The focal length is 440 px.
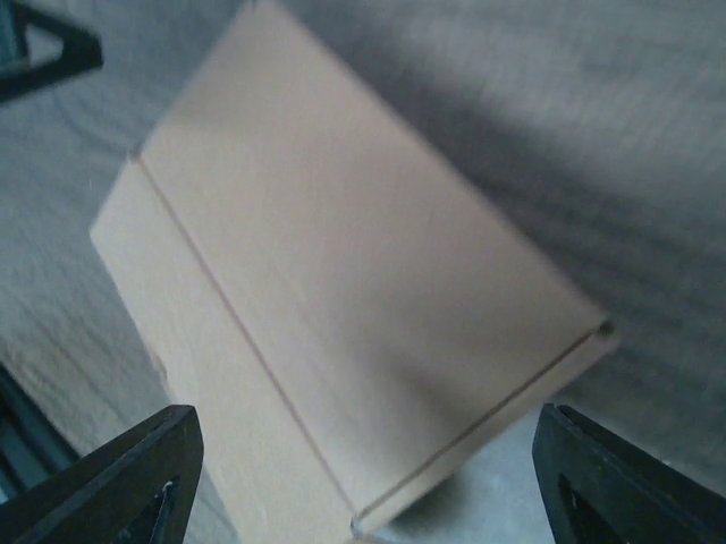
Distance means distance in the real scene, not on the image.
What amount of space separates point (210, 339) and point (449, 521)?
0.114m

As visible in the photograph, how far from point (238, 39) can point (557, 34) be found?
0.126 meters

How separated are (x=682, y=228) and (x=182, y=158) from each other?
0.187 m

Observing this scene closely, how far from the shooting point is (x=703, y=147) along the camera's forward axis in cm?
14.5

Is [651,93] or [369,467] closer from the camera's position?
[369,467]

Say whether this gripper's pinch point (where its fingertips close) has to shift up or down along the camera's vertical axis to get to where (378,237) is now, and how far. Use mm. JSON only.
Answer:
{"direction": "up", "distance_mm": 45}

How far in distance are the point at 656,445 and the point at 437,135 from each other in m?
0.139

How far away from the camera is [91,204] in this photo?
30.0 centimetres

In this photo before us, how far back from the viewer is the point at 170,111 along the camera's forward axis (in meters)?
0.189

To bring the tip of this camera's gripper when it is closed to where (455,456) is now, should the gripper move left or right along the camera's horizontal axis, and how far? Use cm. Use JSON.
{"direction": "right", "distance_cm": 2.4}

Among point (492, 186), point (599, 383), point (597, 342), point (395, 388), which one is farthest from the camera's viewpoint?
point (492, 186)

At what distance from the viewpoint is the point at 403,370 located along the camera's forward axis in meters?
0.129

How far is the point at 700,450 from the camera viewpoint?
0.447 ft

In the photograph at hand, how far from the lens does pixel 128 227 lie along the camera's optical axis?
0.195 metres

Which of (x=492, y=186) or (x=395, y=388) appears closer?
(x=395, y=388)

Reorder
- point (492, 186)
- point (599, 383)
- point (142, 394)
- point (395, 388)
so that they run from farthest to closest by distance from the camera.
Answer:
point (142, 394) > point (492, 186) > point (599, 383) > point (395, 388)

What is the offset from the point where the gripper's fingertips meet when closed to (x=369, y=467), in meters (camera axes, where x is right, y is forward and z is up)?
(0.001, 0.035, -0.023)

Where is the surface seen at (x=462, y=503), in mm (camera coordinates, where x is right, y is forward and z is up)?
(39, 167, -88)

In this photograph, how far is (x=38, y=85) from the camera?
188 millimetres

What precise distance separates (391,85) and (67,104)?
0.887 ft

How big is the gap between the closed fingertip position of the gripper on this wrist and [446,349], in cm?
3.9

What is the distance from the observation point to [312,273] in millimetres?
147

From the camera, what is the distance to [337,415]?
0.137m

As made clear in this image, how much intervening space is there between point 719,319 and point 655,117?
0.234ft

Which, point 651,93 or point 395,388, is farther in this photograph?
point 651,93

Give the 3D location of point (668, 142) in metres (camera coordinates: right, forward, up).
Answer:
(0.105, 0.150, 0.044)

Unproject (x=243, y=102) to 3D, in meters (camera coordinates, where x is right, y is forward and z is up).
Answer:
(-0.045, 0.170, 0.065)
